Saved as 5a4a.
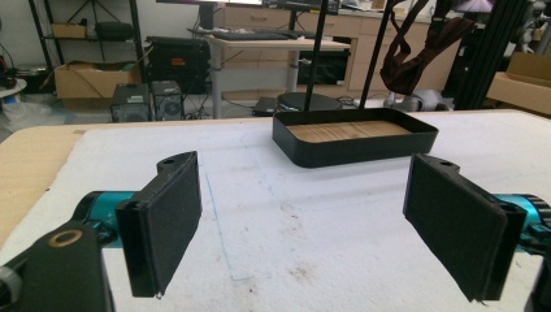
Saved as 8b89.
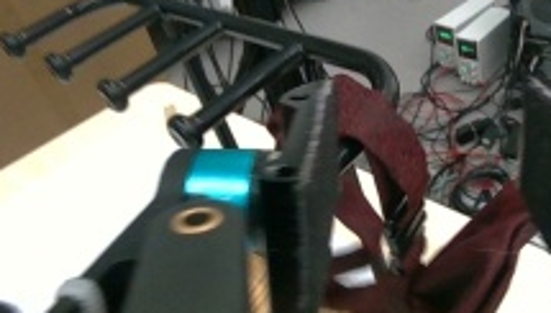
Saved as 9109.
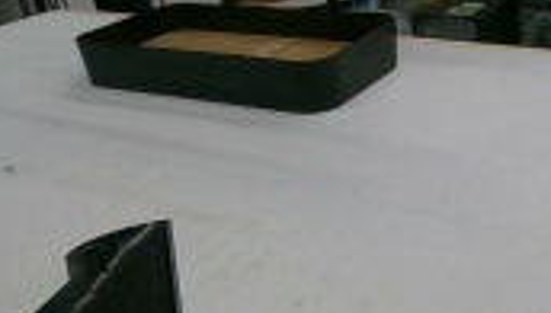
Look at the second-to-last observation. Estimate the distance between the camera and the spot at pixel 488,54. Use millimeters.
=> 1527 mm.
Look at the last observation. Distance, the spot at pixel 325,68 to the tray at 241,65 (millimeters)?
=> 50 mm.
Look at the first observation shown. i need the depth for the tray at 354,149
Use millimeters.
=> 314 mm.
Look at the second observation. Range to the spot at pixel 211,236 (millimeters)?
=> 69 mm.
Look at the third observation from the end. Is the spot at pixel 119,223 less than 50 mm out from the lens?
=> No.
